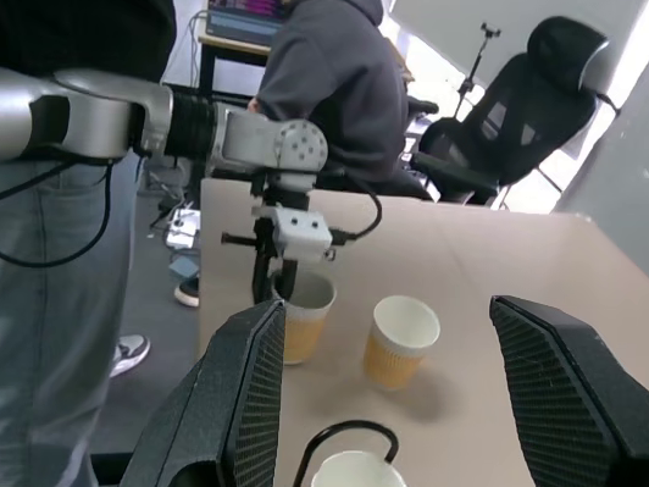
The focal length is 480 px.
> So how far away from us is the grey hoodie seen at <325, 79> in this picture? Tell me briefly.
1.010 meters, roughly.
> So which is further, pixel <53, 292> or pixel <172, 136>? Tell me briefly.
Pixel <53, 292> sits farther back.
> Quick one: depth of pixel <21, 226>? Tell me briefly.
Its depth is about 0.577 meters.
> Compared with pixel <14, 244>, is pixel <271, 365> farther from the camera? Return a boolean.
False
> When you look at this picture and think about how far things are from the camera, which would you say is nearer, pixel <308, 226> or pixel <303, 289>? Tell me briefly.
Pixel <308, 226>, I think.
